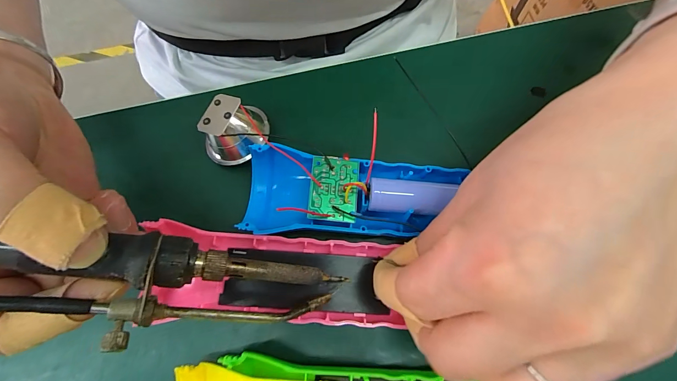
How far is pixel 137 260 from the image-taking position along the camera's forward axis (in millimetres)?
111

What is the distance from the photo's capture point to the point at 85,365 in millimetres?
169

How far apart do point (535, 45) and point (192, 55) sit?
0.890 feet

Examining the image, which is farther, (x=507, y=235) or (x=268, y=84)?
(x=268, y=84)

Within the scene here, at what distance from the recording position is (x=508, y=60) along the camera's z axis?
22.5cm

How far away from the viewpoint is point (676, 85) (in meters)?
0.092

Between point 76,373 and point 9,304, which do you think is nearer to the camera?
point 9,304

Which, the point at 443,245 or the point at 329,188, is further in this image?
the point at 329,188

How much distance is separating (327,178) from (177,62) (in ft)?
0.677

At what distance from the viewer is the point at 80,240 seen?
0.098 meters

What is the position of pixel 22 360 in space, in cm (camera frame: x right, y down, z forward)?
(-17.1, 9.2, 16.8)

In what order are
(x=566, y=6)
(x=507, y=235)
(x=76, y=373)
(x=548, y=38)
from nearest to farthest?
(x=507, y=235) → (x=76, y=373) → (x=548, y=38) → (x=566, y=6)

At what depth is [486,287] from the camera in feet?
0.293

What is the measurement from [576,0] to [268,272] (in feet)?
2.938

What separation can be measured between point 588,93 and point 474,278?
7.0 centimetres

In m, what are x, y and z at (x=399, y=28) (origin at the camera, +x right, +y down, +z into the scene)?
(0.051, -0.138, 0.267)

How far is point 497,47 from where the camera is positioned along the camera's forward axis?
22.5 centimetres

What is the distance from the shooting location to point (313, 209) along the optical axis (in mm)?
166

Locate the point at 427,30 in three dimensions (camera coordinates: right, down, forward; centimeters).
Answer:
(8.1, -14.7, 28.8)

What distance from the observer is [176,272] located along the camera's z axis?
11.7cm

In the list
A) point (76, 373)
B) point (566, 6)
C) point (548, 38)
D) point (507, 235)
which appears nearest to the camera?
point (507, 235)

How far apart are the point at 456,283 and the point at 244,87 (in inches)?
7.34

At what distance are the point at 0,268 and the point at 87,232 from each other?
0.047m
